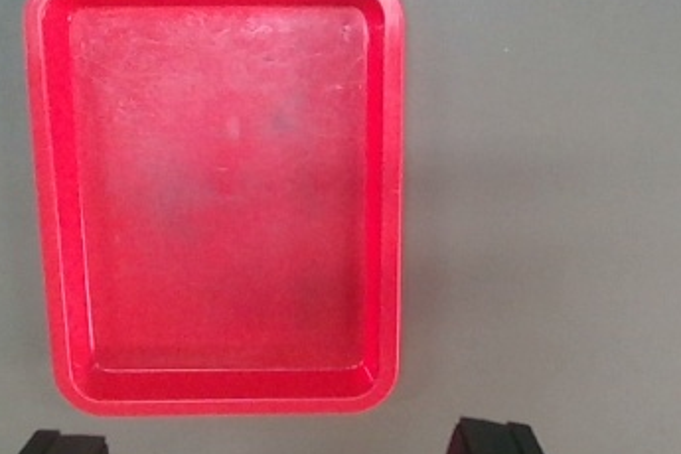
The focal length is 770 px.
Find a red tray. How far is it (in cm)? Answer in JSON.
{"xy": [218, 107], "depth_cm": 57.0}
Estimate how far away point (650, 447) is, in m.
0.640
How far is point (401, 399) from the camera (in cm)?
62.5
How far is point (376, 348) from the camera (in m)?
0.597
